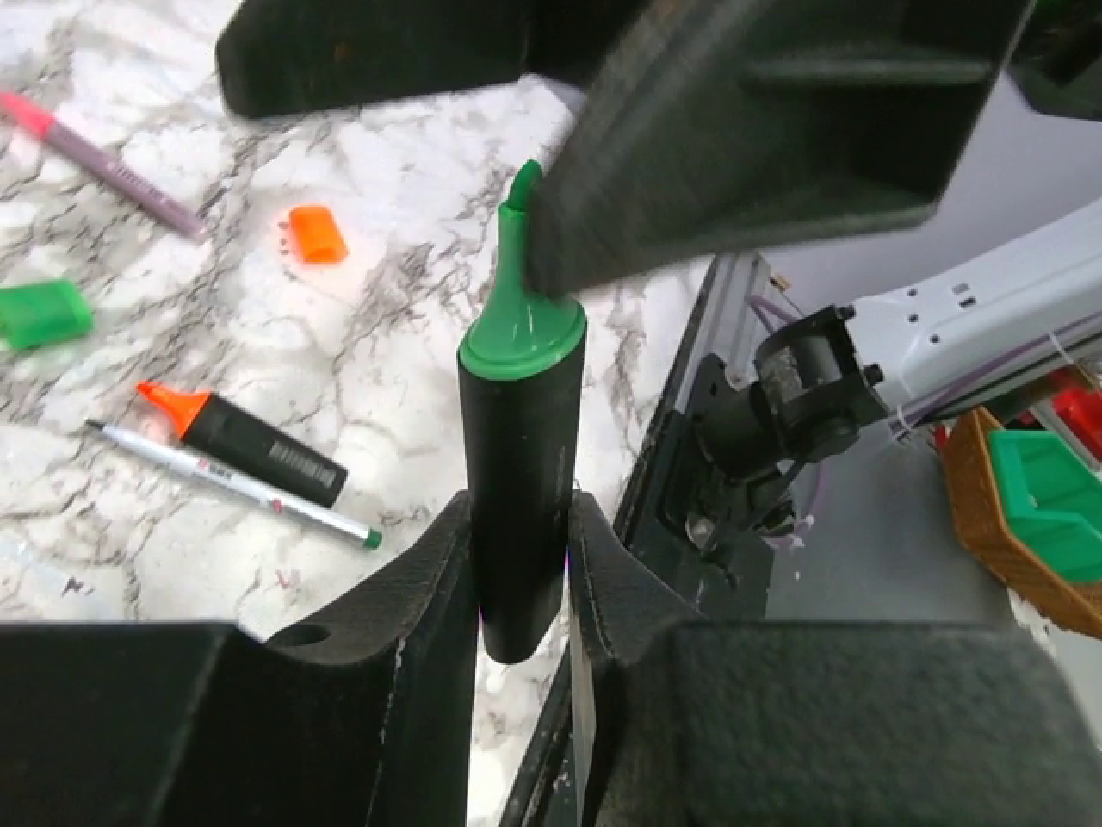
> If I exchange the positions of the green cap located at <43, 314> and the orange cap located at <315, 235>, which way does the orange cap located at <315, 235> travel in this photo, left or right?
Left.
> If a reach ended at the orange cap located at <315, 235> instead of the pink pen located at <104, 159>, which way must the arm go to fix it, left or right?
Left.
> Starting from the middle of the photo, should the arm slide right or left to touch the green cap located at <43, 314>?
Left.
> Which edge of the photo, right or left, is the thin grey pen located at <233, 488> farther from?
Right.
